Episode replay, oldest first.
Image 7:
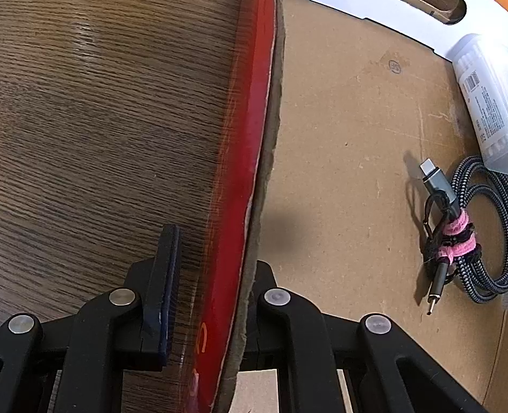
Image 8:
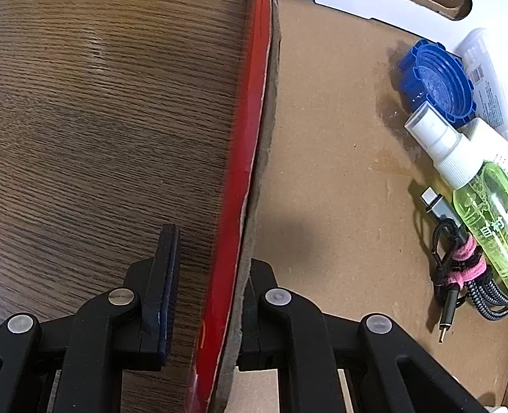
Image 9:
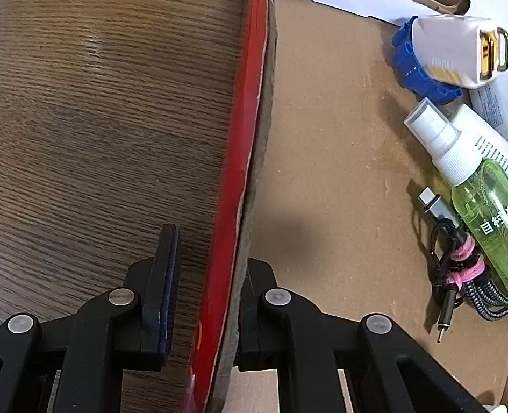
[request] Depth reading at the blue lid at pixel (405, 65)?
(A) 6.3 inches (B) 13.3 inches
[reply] (A)
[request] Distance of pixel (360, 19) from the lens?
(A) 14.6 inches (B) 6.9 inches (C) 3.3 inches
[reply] (B)
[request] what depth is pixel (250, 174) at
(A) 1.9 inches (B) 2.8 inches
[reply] (B)
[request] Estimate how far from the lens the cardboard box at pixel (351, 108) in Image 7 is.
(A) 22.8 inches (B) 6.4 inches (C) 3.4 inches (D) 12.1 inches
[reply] (B)
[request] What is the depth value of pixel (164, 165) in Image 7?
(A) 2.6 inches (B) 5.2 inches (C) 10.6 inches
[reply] (B)
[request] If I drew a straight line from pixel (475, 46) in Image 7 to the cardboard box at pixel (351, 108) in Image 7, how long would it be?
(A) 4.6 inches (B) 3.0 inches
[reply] (A)
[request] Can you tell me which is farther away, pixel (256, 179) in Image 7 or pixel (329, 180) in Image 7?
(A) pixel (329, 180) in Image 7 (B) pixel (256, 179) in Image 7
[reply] (A)
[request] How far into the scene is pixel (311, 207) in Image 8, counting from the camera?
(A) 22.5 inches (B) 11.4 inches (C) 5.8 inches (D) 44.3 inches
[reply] (C)
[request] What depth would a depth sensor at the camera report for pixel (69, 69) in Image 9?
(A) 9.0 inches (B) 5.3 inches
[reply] (B)
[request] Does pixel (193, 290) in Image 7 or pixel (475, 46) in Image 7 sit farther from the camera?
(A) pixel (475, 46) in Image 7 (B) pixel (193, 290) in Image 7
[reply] (A)
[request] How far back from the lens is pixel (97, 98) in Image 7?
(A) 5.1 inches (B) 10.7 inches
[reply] (A)
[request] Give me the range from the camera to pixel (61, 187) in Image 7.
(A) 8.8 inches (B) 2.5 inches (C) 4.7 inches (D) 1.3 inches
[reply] (C)
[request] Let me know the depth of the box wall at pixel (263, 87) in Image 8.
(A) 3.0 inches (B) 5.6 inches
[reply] (A)
